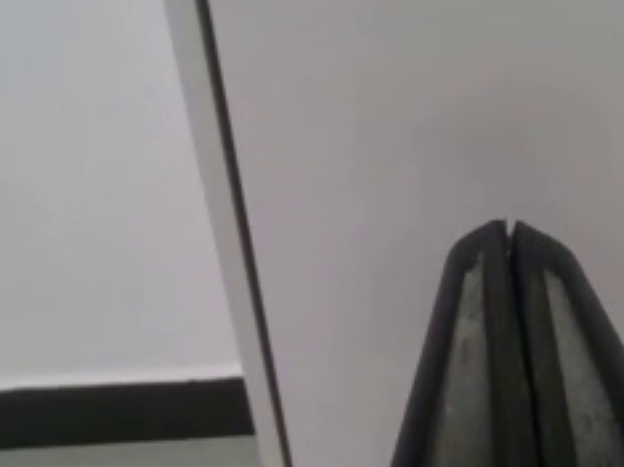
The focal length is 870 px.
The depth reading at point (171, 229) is 0.66 m.
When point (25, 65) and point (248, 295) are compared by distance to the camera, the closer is point (248, 295).
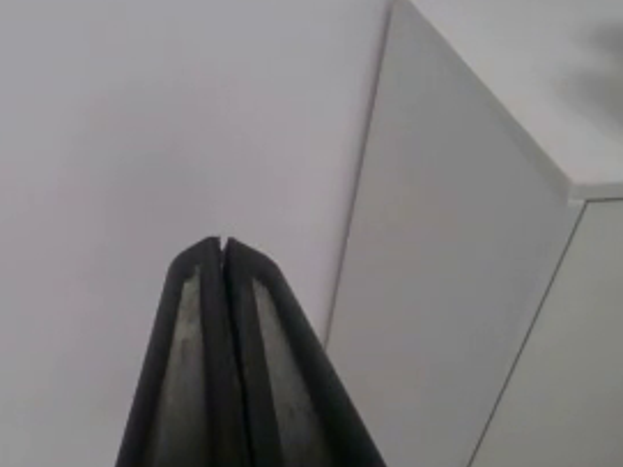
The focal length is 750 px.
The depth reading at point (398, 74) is 0.59 m.
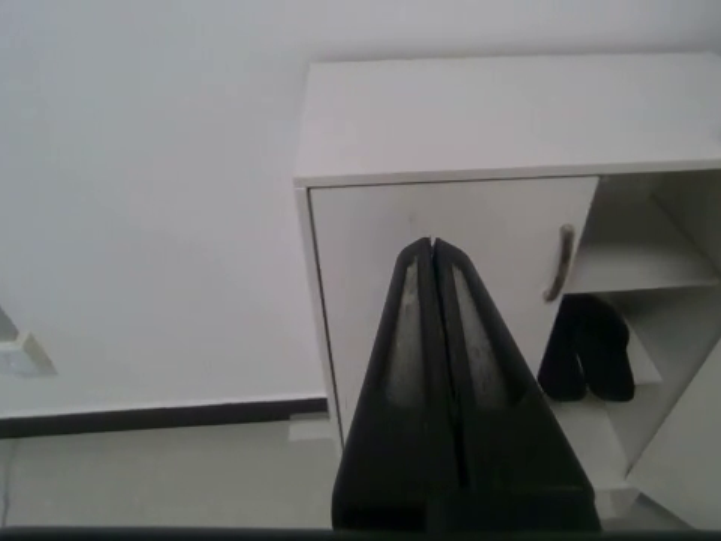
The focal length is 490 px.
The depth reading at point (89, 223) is 0.74 m.
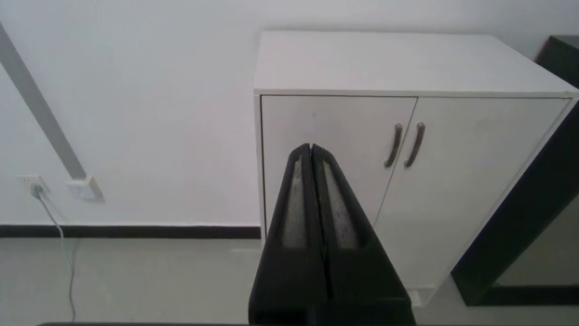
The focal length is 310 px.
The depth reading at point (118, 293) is 0.99 m.
